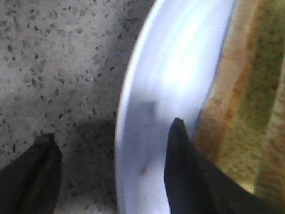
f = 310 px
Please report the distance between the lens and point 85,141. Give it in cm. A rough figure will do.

about 14 cm

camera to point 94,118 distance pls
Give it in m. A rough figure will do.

about 0.14 m

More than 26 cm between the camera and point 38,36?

nope

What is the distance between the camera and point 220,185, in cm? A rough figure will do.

about 9 cm

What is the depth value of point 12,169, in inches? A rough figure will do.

about 3 in

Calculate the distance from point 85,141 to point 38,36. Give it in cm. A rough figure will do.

about 5 cm

